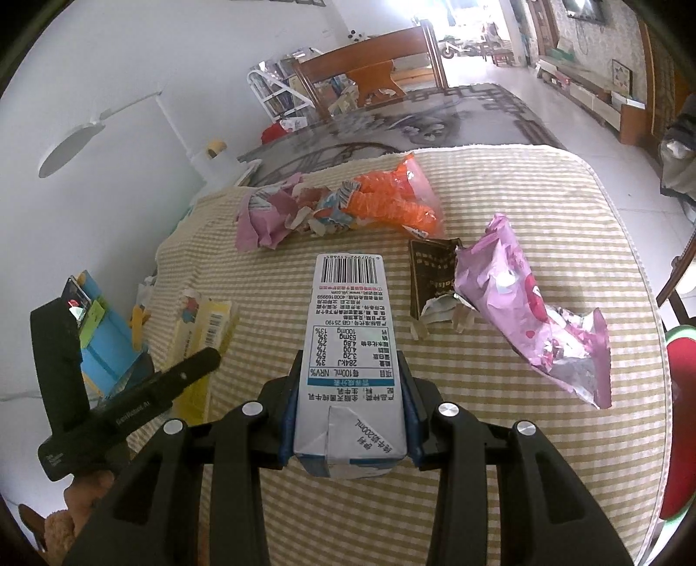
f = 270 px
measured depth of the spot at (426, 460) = 2.5 inches
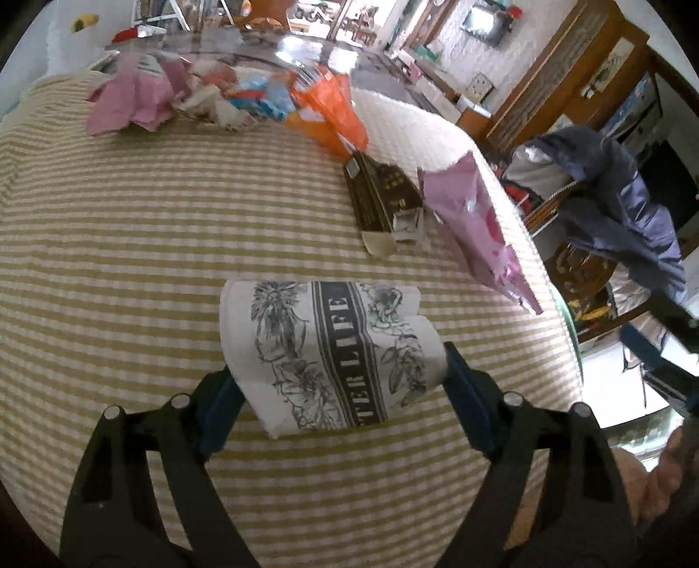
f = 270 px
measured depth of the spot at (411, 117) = 12.8 inches
